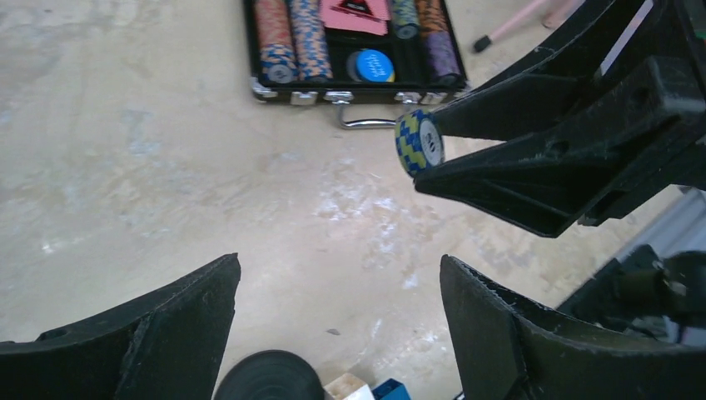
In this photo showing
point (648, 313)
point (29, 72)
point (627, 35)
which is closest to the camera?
point (627, 35)

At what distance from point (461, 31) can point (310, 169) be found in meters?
0.360

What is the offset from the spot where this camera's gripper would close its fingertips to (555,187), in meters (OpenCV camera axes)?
(0.103, -0.032, 0.023)

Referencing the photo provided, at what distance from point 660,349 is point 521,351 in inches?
1.41

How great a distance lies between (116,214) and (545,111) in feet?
1.281

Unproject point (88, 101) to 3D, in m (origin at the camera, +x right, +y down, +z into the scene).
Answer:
(-0.291, -0.110, 0.381)

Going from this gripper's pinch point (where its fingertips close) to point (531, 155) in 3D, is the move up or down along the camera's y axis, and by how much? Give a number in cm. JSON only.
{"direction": "up", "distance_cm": 4.5}

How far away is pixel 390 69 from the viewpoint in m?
0.484

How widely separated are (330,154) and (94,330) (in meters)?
0.387

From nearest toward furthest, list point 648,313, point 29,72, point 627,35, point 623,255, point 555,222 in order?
point 627,35 < point 555,222 < point 29,72 < point 648,313 < point 623,255

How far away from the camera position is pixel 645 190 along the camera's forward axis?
0.500 feet

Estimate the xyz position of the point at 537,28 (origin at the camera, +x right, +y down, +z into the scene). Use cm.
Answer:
(32.5, -31.6, 64.3)

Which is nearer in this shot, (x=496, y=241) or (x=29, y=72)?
(x=29, y=72)

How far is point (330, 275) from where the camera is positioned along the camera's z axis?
0.410 metres

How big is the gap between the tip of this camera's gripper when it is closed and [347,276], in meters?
0.274

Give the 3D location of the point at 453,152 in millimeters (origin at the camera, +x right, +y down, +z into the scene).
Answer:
(136, -73, 515)

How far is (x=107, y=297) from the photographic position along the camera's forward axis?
0.339 meters

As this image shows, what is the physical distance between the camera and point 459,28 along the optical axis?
1.905 feet

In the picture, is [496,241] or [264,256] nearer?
[264,256]

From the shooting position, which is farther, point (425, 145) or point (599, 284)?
point (599, 284)

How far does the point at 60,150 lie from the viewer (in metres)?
0.360

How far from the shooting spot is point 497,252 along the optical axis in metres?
0.487

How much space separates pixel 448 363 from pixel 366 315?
0.383 ft

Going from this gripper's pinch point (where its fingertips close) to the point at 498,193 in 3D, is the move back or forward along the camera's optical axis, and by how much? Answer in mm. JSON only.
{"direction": "forward", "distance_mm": 35}

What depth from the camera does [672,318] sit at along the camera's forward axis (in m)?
0.460

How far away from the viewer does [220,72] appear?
1.427 ft

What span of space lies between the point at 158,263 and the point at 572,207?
365mm
